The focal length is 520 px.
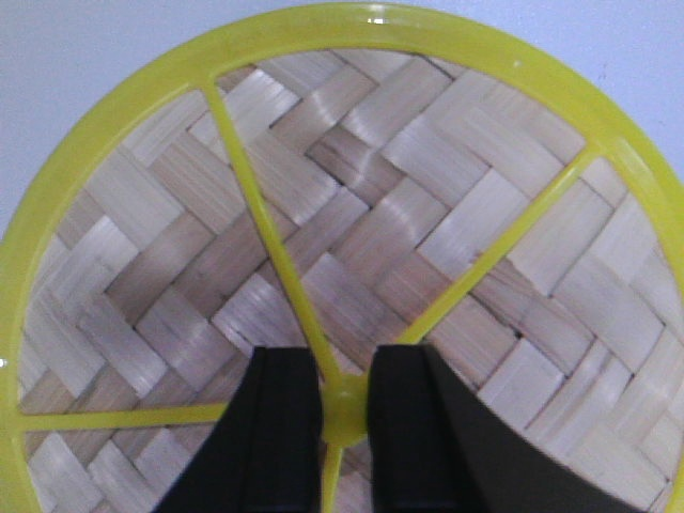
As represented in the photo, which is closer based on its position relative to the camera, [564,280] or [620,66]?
[564,280]

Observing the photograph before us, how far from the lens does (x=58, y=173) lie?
14.2 cm

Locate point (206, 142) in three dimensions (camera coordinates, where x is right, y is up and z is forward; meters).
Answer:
(-0.036, 0.027, 0.143)

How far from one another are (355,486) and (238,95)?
10.4 centimetres

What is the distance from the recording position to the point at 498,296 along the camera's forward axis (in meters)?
0.13

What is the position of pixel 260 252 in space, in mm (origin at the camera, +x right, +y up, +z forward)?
(-20, -2, 135)

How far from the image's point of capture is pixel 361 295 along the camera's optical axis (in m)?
0.13

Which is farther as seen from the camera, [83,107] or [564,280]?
[83,107]

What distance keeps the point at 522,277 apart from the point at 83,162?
120 mm

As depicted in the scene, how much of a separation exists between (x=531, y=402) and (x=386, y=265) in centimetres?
4.8

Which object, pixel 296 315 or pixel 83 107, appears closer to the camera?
pixel 296 315

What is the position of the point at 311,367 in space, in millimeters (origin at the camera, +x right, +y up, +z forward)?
(-5, -24, 101)

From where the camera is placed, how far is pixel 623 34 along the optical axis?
1.019 feet

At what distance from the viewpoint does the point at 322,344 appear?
0.422 ft

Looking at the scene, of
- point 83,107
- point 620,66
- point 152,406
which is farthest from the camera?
point 83,107

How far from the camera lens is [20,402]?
0.451 feet

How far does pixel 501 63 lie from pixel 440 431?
10.7 cm

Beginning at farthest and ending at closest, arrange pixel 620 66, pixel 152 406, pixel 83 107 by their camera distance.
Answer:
1. pixel 83 107
2. pixel 620 66
3. pixel 152 406

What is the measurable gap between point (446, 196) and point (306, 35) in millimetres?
60

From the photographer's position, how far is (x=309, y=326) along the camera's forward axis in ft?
0.43

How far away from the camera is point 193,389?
130 mm

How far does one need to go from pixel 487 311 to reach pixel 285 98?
0.258 feet

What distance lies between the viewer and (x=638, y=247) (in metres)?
0.14
